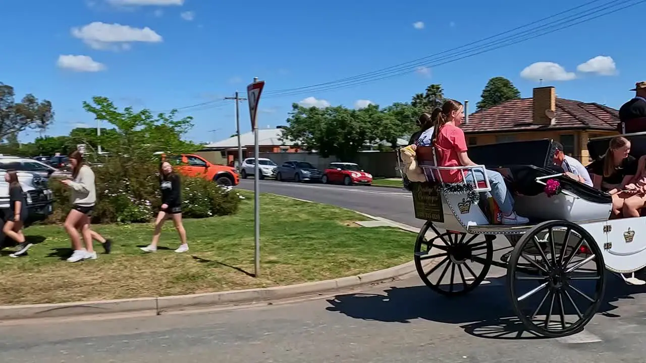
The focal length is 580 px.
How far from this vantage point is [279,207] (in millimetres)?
18297

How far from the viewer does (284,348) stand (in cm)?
541

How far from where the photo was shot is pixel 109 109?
49.6ft

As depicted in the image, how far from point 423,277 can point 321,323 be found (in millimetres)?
1567

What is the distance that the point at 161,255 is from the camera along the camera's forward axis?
955 centimetres

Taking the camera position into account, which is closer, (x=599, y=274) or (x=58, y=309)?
(x=599, y=274)

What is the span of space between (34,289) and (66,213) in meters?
6.53

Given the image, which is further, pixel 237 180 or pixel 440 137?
pixel 237 180

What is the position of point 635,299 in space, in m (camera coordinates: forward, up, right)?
(6.91, -1.41, 3.73)

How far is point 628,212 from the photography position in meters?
6.34

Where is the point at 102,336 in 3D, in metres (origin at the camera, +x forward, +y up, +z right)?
(5.93, -1.59, -2.27)

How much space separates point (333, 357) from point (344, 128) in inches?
1579

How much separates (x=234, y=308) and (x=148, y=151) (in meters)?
8.94

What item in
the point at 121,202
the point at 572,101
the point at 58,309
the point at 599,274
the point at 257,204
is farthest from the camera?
the point at 572,101

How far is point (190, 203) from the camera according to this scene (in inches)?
594

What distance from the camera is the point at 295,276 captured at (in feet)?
26.8

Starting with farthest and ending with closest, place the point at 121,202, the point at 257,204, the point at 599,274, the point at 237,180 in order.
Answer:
1. the point at 237,180
2. the point at 121,202
3. the point at 257,204
4. the point at 599,274

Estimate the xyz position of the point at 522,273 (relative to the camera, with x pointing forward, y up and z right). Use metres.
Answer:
(6.87, -1.09, 2.37)

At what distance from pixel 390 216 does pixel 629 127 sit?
1002 centimetres

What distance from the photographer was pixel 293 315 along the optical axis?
6633 mm

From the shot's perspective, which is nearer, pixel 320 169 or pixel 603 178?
pixel 603 178

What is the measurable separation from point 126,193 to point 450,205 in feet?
33.5

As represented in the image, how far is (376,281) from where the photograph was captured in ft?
27.2
